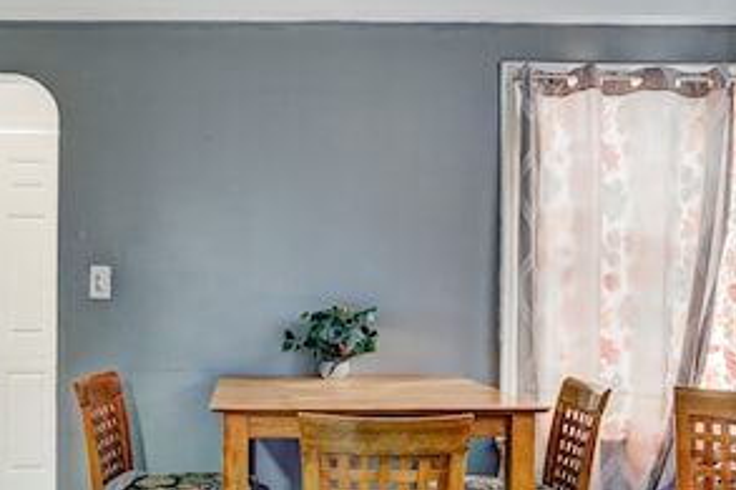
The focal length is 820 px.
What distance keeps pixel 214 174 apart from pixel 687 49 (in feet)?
6.38

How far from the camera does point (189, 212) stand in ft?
10.6

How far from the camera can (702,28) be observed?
3372 mm

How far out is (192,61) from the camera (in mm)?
3252

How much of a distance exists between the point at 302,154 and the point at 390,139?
354 mm

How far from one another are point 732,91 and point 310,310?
1.88 meters

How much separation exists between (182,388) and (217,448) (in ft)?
0.90

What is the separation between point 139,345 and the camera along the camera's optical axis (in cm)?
317

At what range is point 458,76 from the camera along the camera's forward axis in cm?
330

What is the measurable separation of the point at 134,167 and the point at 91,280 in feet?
1.56

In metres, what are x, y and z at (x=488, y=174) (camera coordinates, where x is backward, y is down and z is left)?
(-3.29, -0.27, -0.47)

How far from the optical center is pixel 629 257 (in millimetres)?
3249

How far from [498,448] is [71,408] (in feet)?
5.49

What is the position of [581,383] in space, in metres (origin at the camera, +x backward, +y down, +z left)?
(-2.65, 0.45, -0.68)

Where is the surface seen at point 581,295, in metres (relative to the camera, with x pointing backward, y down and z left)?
(-3.23, 0.20, -0.83)

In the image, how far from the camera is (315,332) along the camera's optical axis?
307 centimetres

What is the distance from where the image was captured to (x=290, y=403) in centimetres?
233

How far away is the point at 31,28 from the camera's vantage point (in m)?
3.23
